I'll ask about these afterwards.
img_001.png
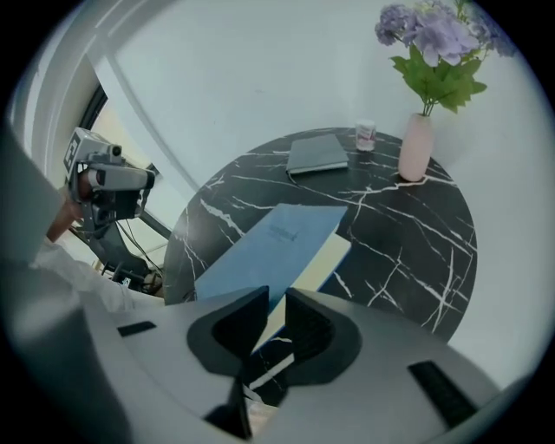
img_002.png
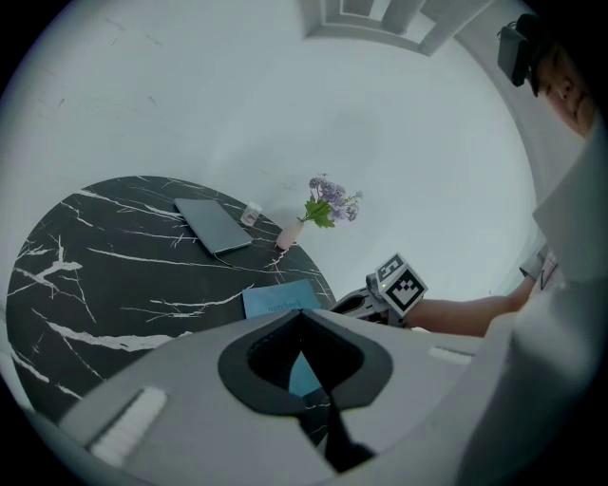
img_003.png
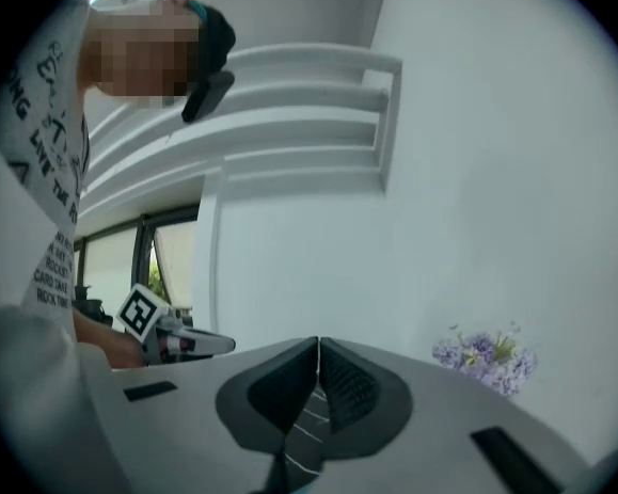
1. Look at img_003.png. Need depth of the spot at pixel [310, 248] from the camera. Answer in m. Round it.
0.79 metres.
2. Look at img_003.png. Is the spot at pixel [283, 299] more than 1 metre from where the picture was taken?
No.
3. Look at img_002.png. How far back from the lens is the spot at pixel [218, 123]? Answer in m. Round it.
0.47 metres.
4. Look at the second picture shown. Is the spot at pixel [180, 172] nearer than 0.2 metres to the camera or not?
No.
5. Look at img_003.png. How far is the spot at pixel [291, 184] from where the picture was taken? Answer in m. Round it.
0.88 metres.
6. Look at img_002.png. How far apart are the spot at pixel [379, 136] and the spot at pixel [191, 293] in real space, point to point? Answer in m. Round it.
0.81 metres.
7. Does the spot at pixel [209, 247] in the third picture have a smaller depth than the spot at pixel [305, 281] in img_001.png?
No.
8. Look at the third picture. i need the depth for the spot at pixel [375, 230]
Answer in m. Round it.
0.81 metres.
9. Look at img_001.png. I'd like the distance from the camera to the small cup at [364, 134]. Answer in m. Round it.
0.26 metres.
